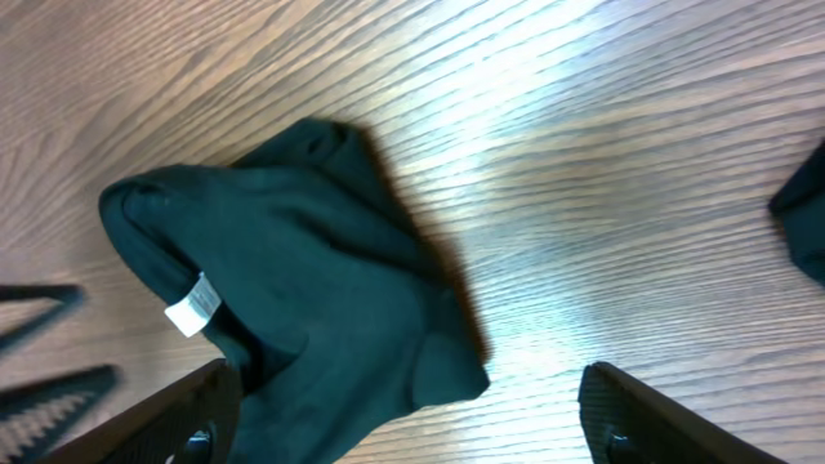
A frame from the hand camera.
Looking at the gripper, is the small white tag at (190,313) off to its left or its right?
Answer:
left
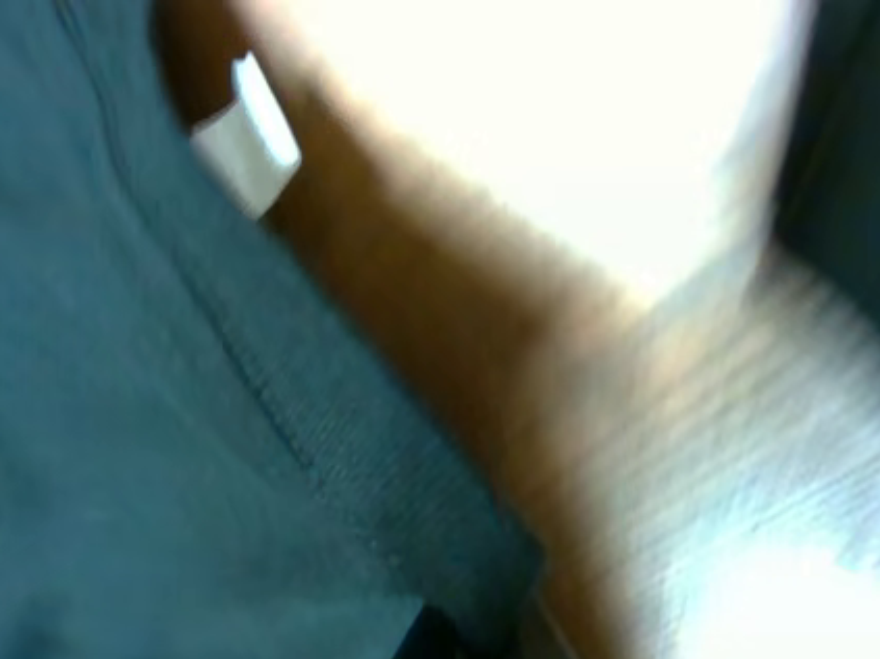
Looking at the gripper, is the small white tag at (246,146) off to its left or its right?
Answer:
left
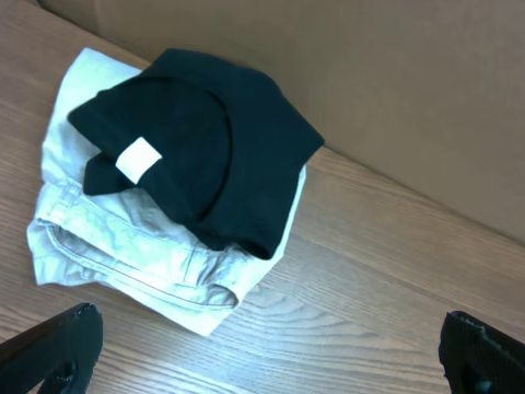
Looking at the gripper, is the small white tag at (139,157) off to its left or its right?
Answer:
left
